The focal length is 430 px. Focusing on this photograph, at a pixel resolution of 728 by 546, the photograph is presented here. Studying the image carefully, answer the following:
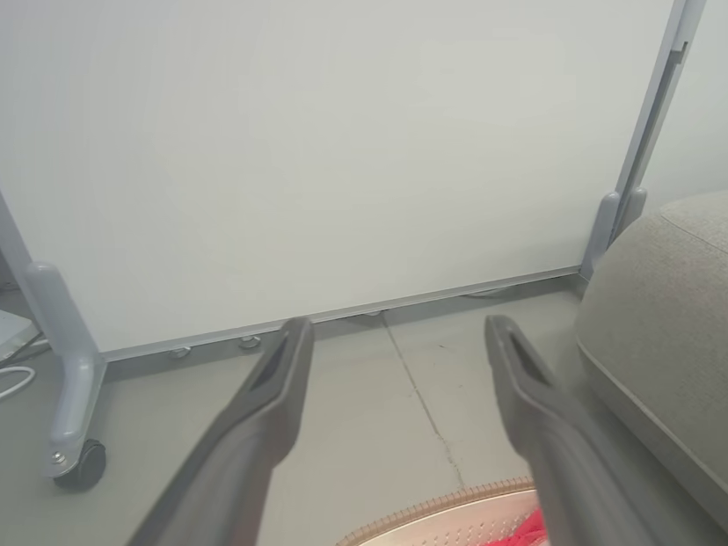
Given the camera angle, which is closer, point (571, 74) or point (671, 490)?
point (671, 490)

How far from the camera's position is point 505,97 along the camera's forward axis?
648mm

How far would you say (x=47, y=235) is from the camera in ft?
1.882

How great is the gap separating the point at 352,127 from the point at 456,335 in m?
0.431

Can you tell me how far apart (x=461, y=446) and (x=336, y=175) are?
0.436 m

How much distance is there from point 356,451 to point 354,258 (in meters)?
0.302

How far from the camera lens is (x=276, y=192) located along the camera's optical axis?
2.059 feet

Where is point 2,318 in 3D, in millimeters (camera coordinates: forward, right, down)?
(862, -691, 88)

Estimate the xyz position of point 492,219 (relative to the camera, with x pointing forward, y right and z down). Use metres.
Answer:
(0.761, 0.231, -0.096)

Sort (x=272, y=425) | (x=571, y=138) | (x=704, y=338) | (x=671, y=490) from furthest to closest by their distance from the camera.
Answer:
(x=571, y=138) > (x=671, y=490) > (x=704, y=338) > (x=272, y=425)

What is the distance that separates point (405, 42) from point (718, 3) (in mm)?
561

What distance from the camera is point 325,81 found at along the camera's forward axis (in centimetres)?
56.9

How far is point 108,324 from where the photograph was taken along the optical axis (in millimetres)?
662

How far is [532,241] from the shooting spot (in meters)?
0.817

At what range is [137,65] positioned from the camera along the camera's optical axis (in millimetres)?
506

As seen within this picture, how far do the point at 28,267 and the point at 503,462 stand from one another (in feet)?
2.254

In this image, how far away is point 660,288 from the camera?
1.545 ft

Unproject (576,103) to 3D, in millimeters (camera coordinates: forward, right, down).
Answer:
(687, 349, -280)

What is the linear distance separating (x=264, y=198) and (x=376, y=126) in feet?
0.615

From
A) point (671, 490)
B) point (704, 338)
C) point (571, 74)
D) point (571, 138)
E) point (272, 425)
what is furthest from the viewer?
point (571, 138)

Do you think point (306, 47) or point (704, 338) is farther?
point (306, 47)

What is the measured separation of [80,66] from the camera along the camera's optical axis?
1.614 feet

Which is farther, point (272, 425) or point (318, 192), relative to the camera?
point (318, 192)
